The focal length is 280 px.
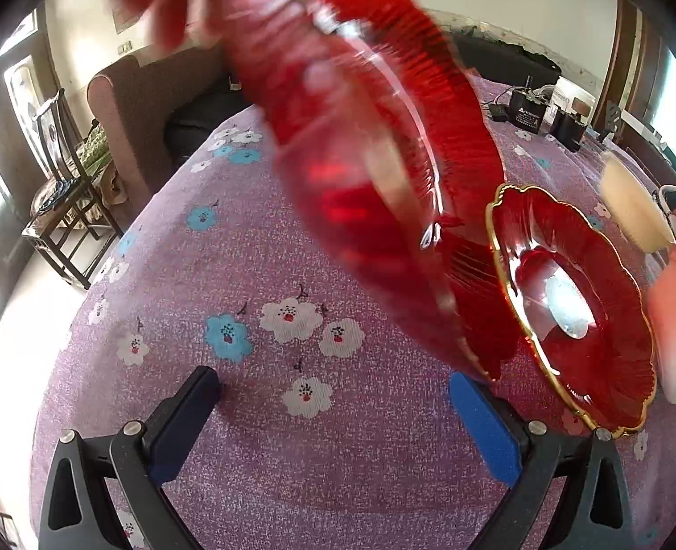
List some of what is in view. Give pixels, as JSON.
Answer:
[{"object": "blurred red glass plate", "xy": [381, 135]}]

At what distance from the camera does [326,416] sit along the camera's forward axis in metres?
0.102

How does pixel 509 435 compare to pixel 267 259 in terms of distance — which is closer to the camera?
pixel 509 435

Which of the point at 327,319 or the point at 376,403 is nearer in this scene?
the point at 376,403

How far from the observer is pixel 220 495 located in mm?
77

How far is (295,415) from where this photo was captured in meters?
0.101

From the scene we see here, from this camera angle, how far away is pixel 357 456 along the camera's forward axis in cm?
9.2

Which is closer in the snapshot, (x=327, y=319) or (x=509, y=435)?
(x=509, y=435)

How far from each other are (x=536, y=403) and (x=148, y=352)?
19.4cm

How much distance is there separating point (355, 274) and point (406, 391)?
0.208 ft

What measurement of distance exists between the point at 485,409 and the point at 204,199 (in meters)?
0.200

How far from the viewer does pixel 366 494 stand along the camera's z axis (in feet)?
0.268

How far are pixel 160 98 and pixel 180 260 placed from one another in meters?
1.234

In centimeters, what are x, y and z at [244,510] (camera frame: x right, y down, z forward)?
(-3.7, 9.3, 7.4)

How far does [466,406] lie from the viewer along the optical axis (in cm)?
8.8

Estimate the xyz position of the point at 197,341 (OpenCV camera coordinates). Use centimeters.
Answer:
(-6.6, 3.1, 11.4)

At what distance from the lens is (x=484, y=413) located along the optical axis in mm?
75

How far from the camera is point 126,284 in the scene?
13.1cm
